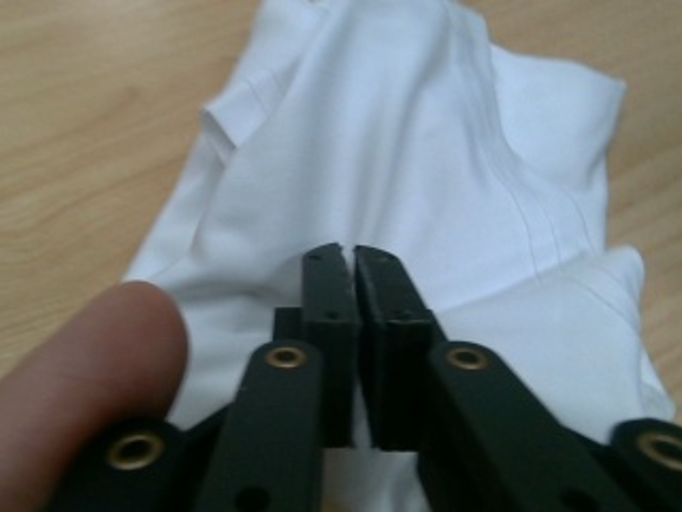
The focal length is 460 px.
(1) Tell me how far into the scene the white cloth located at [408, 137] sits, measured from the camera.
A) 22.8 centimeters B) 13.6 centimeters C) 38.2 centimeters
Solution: B
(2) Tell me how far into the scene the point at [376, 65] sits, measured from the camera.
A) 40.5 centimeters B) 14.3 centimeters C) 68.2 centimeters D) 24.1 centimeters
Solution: B
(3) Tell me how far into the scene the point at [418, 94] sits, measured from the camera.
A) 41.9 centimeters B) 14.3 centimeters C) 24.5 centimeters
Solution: B
